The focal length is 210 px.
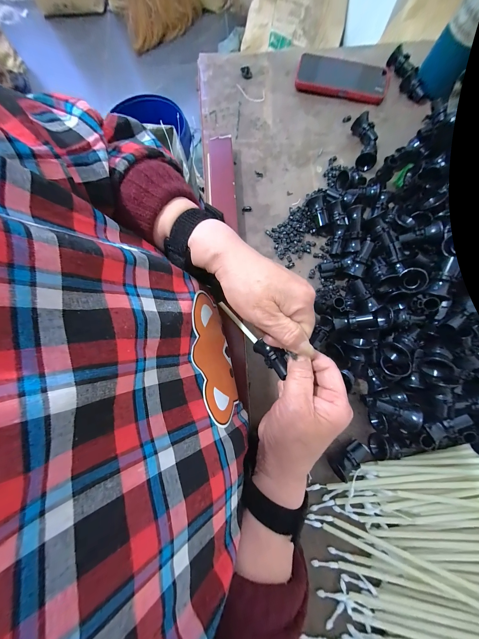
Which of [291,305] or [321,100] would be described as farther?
[321,100]

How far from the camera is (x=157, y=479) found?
0.134 metres

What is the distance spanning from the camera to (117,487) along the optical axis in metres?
0.120

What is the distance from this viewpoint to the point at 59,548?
0.097 metres

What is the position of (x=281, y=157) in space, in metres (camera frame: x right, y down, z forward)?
(0.074, -0.284, 0.377)

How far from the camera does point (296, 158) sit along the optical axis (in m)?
0.379

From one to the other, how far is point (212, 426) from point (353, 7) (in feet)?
7.280

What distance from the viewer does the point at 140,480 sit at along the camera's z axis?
0.421ft

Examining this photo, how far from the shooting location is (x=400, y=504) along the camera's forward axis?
252 millimetres

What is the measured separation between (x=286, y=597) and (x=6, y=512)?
211mm

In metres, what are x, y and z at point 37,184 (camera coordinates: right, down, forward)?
(-0.122, -0.081, 0.130)

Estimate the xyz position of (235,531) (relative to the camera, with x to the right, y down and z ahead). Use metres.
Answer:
(-0.003, 0.171, 0.173)

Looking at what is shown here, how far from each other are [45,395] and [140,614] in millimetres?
119

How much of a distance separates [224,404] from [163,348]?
8.5cm

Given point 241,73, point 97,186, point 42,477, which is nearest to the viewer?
point 42,477

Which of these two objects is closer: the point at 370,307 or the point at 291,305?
the point at 291,305

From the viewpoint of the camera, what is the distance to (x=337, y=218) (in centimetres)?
32.7

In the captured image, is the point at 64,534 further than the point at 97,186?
No

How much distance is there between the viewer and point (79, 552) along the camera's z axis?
3.94 inches

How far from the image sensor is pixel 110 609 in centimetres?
9.9

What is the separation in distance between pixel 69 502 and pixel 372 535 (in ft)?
1.074

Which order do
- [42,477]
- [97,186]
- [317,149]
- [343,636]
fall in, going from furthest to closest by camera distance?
[317,149]
[343,636]
[97,186]
[42,477]
